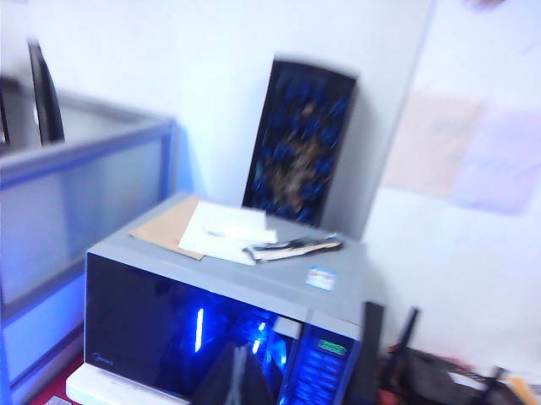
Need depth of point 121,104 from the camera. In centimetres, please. Maybe 118.2 centimetres.
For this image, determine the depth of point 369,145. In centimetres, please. That's 103.0 centimetres.
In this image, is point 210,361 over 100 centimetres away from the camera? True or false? false
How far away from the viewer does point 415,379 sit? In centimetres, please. It's roughly 73.0 centimetres from the lens.
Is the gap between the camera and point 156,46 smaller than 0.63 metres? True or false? false
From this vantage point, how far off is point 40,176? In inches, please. 28.1 inches from the camera.
